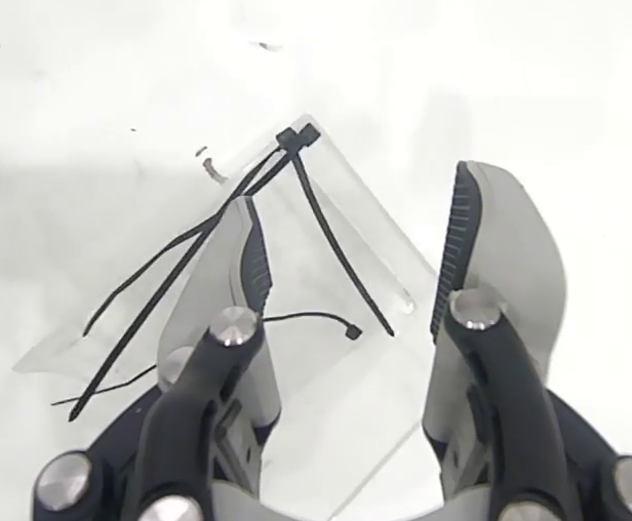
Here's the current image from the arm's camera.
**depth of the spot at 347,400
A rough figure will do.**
~201 mm

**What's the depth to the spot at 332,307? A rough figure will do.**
~188 mm

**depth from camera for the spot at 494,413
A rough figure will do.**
~69 mm

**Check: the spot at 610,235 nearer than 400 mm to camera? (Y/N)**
Y

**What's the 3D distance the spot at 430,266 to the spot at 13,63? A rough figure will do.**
~159 mm

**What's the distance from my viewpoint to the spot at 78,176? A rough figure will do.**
~158 mm

